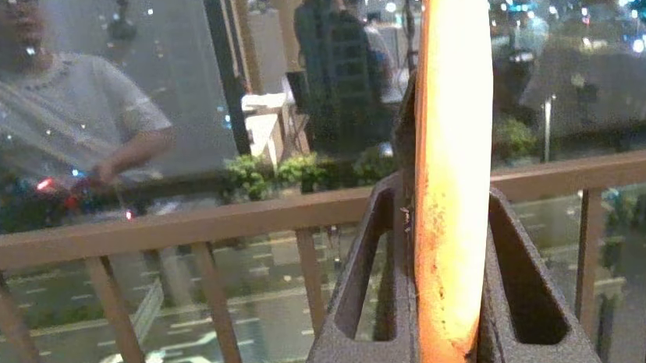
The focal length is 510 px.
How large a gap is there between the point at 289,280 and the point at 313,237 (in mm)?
71

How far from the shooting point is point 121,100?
65.6 centimetres

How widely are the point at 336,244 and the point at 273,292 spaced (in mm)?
107

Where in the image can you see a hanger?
(452, 160)

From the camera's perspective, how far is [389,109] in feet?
2.147

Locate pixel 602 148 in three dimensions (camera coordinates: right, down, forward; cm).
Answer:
(39.7, -4.9, 67.6)

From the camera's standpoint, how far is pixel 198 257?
648 millimetres

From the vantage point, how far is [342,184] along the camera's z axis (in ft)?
2.240

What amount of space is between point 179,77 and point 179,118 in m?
0.050

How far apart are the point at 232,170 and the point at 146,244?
0.455 ft

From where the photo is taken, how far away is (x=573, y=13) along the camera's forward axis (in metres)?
0.621

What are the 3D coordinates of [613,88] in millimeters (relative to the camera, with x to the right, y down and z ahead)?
(396, -129, 650)

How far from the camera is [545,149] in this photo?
0.676 metres

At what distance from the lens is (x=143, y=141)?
671 millimetres

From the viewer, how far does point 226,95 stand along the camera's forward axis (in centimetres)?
65.3
